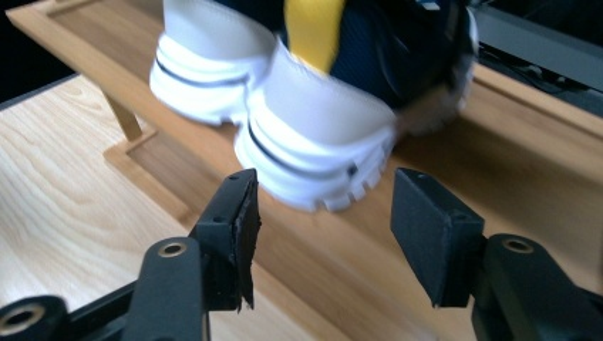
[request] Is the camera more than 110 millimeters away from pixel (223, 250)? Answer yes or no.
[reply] No.
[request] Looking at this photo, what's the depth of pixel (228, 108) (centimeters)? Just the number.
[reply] 19.0
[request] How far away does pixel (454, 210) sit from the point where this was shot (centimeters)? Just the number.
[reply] 7.6
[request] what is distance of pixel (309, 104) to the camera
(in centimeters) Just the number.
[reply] 14.7
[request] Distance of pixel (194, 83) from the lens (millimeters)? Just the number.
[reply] 180
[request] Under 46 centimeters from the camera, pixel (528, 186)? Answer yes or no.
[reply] Yes.
